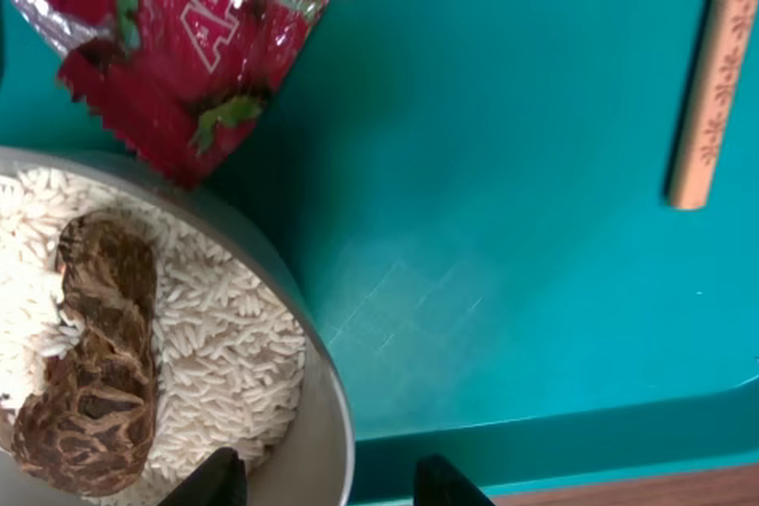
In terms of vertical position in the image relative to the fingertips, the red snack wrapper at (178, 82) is further up.
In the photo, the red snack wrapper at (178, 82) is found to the left of the gripper.
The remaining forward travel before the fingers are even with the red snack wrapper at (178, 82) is 0.7 inches.
